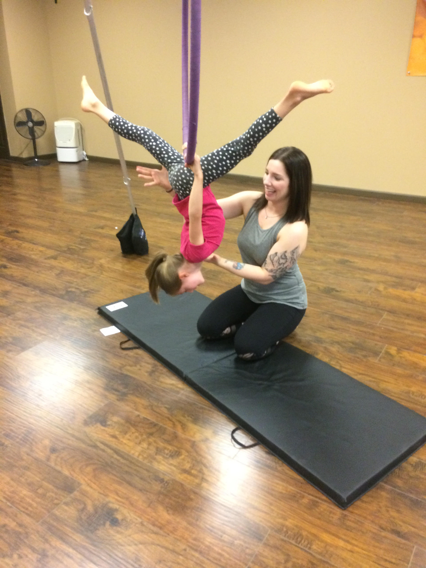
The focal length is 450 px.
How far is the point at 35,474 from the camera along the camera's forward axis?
60.5 inches

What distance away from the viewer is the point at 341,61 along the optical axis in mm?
4727

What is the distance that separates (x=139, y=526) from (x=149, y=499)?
10 centimetres

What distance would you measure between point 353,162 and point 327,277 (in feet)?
8.14

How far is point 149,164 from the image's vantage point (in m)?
6.51

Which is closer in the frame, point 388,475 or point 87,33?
point 388,475

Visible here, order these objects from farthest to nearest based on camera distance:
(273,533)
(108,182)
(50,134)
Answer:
(50,134) > (108,182) > (273,533)

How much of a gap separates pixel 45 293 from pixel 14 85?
4.97m

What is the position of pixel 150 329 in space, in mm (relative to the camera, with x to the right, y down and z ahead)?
(-323, 234, 2320)

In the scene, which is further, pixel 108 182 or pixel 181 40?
pixel 108 182

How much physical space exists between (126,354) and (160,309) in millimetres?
407

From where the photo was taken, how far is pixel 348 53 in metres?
4.67

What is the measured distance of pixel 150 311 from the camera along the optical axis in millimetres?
2500

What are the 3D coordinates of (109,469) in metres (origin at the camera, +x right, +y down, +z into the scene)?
(-0.36, 0.64, 1.56)

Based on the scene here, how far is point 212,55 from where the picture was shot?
5508 mm

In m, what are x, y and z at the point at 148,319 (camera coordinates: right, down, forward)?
(-0.35, 0.19, 2.42)

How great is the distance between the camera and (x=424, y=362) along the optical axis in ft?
7.07

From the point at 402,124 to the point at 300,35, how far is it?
1.47m

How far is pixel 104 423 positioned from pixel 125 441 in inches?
5.5

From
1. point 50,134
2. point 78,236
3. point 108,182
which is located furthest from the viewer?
point 50,134

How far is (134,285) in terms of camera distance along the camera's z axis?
2900 mm

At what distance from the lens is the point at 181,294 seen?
8.89ft

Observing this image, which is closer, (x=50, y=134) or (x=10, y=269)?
(x=10, y=269)
